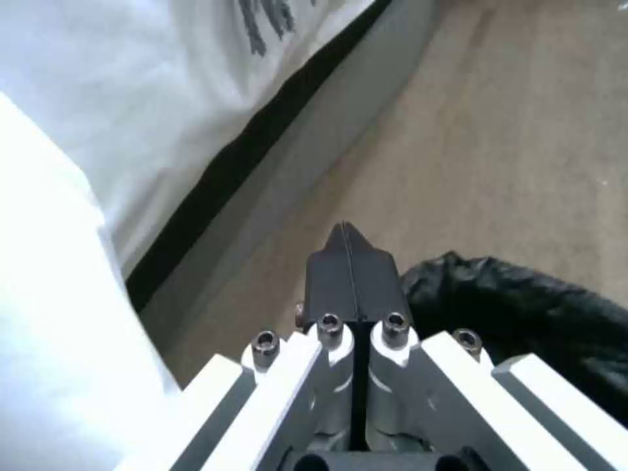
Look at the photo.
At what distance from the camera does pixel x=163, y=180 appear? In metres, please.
0.260 m from the camera.
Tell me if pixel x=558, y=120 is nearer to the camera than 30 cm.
no
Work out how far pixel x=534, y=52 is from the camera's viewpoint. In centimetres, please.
About 95.6 cm.
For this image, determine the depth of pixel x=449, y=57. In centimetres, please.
The depth is 100.5 cm.
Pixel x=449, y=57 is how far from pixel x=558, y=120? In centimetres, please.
36.6 cm
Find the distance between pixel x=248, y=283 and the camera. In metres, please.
About 0.585 m from the camera.
